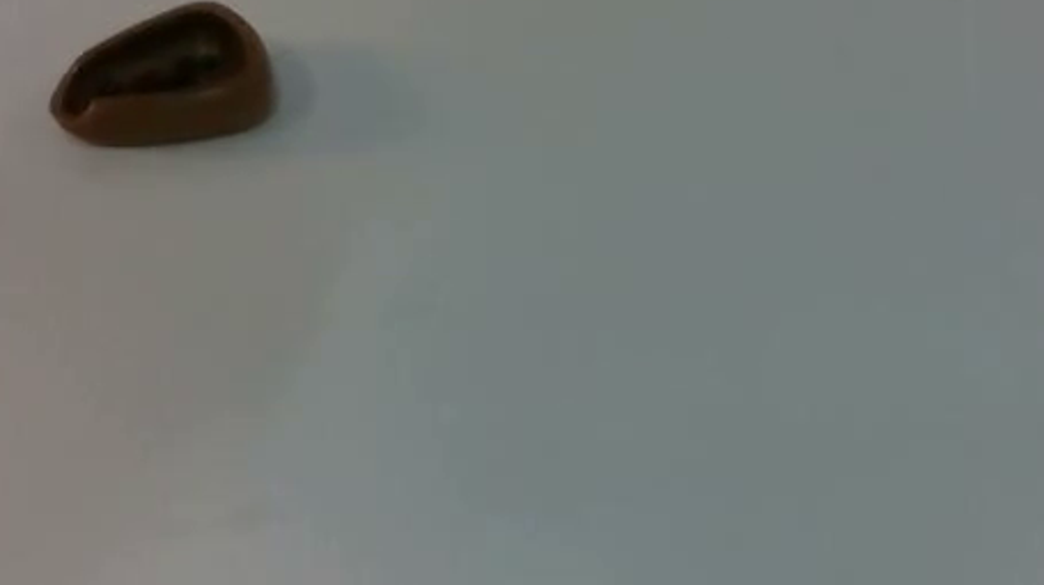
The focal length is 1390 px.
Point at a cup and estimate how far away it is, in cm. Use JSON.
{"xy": [164, 76], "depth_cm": 61.2}
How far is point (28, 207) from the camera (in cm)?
60.1
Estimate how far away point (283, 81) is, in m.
0.654
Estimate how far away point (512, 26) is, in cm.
67.9
